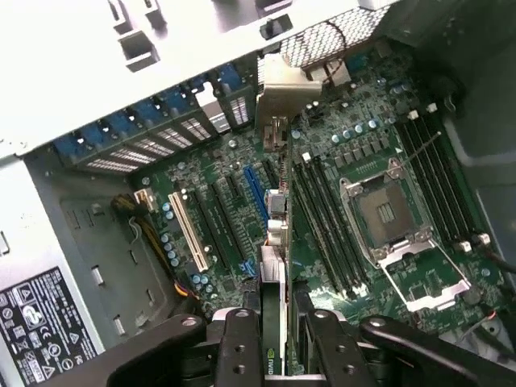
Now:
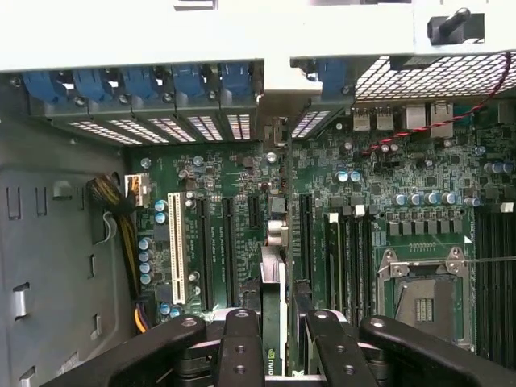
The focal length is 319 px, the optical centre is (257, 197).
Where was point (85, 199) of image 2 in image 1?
[113, 213]
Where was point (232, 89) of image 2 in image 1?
[175, 105]
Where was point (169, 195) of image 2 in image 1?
[169, 196]
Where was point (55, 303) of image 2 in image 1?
[118, 279]
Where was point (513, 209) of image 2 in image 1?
[418, 115]
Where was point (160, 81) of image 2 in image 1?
[132, 117]
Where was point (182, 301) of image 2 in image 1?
[206, 267]
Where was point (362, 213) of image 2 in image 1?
[308, 157]
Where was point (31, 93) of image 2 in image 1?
[61, 152]
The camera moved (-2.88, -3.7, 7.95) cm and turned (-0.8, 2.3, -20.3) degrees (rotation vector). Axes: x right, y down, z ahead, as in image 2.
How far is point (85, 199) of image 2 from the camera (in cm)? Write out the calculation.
Same point in image 1: (113, 213)
Lens distortion: small
Without the rotation = (113, 213) rotated by (0.8, -2.3, 20.3) degrees = (102, 155)
Shift in y = 155 - 199 = -44 px
Pixels from centre = 155 - 197 = -42 px
Depth = (focal length * move down - pixels from centre * move ahead) / shift = (319 * (-3.7) - (-42) * 7.95) / (-44) = (-1180.3 - (-333.9)) / (-44) = -846.4 / (-44) = 19.2 cm
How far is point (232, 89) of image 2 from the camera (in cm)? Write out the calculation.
Same point in image 1: (175, 105)
Lens distortion: small
Without the rotation = (175, 105) rotated by (0.8, -2.3, 20.3) degrees = (200, 74)
Shift in x = 200 - 232 = -32 px
Pixels from centre = 200 - 257 = -57 px
Depth = (focal length * move right - pixels from centre * move ahead) / shift = (319 * (-2.88) - (-57) * 7.95) / (-32) = (-918.72 - (-453.15)) / (-32) = -465.57 / (-32) = 14.5 cm
